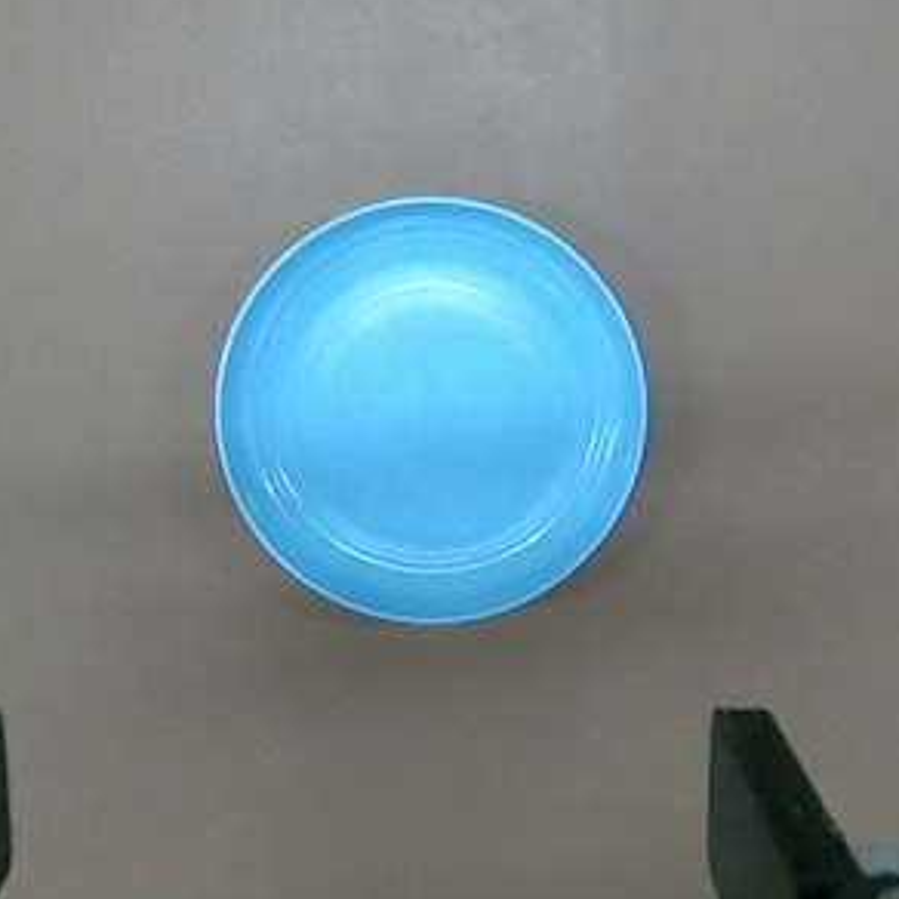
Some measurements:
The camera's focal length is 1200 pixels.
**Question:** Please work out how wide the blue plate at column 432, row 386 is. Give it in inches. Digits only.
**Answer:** 7.7

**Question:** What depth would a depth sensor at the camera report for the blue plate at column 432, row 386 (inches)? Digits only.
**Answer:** 22.2

